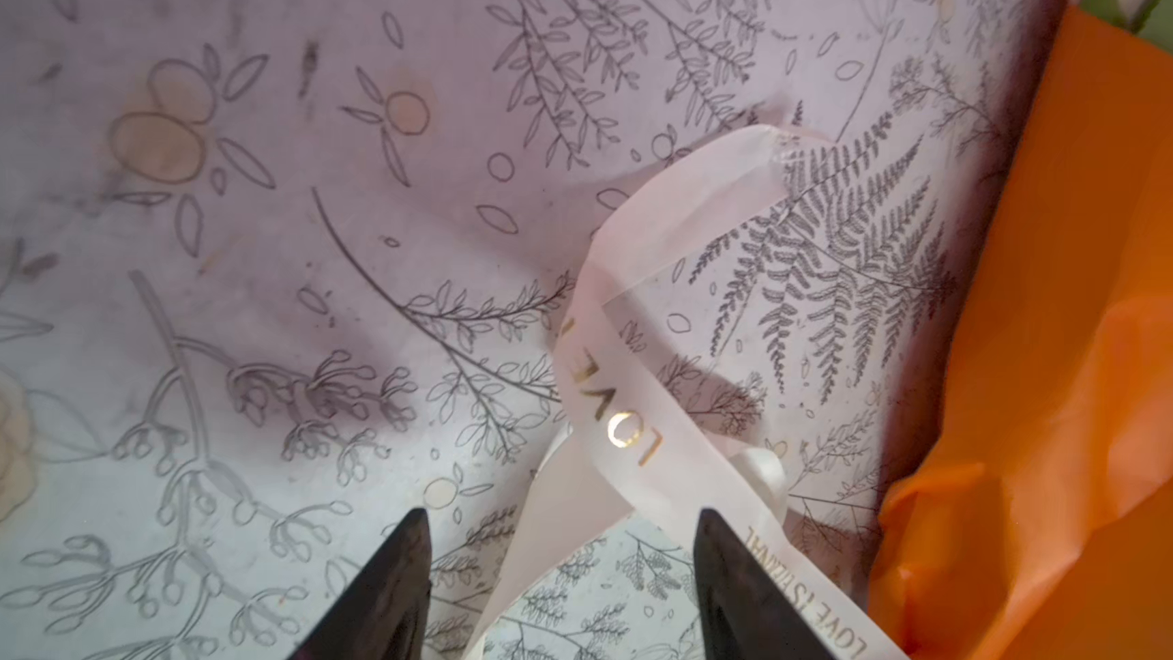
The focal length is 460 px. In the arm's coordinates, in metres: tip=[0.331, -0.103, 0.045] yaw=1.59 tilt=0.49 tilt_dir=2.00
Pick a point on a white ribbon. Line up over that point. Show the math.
White ribbon: at (635, 457)
Spot straight below the gripper: (501, 435)
Offset right in the picture ~ 0.026 m
Offset up in the picture ~ 0.003 m
Picture right, in the arm's axes = (cos(yaw), sin(yaw)) = (cos(1.59), sin(1.59)) = (-0.019, 1.000)
Picture up, in the arm's axes = (-sin(yaw), cos(yaw)) = (-1.000, -0.019)
Move = offset right * picture right + offset up * picture up = 0.026 * (-0.019, 1.000) + 0.003 * (-1.000, -0.019) = (-0.003, 0.026) m
New position = tip + move = (0.331, -0.103) + (-0.003, 0.026) = (0.328, -0.077) m
Distance to move = sqrt((-0.003)**2 + 0.026**2) = 0.026 m
Already lined up (within 0.02 m)? 0.026 >= 0.02, so no
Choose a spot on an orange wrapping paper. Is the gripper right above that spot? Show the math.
Orange wrapping paper: at (1058, 522)
Spot straight below the gripper: (501, 435)
Offset right in the picture ~ 0.173 m
Offset up in the picture ~ -0.044 m
Picture right, in the arm's axes = (cos(yaw), sin(yaw)) = (cos(1.59), sin(1.59)) = (-0.019, 1.000)
Picture up, in the arm's axes = (-sin(yaw), cos(yaw)) = (-1.000, -0.019)
Move = offset right * picture right + offset up * picture up = 0.173 * (-0.019, 1.000) + (-0.044) * (-1.000, -0.019) = (0.041, 0.174) m
New position = tip + move = (0.331, -0.103) + (0.041, 0.174) = (0.372, 0.071) m
Distance to move = sqrt(0.041**2 + 0.174**2) = 0.179 m
Lined up (within 0.02 m)? 0.179 >= 0.02, so no
